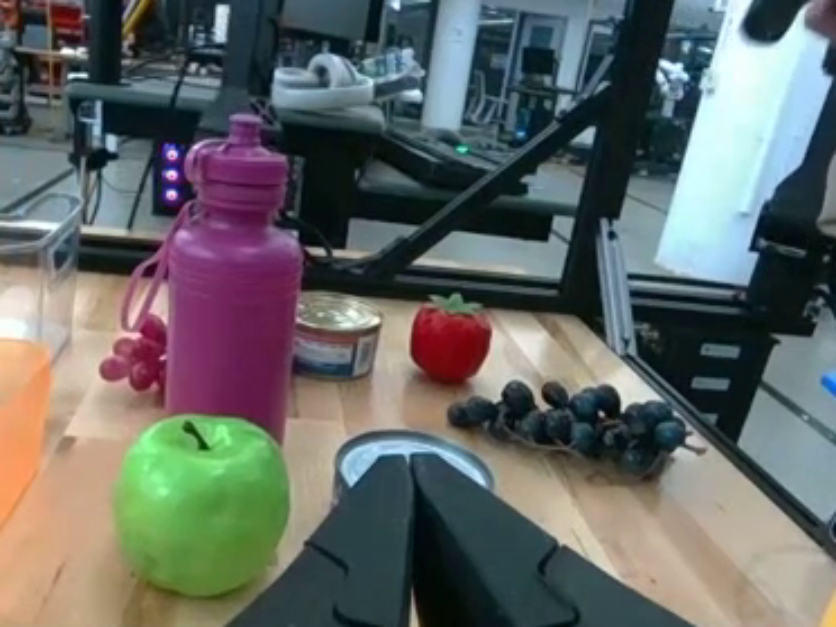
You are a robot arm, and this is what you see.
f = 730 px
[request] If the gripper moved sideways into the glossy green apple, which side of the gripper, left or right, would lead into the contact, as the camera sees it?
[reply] left
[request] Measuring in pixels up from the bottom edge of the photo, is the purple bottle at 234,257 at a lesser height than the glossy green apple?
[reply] no
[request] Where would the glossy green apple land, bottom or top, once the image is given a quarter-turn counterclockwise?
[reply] bottom
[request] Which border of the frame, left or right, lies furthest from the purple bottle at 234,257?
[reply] right
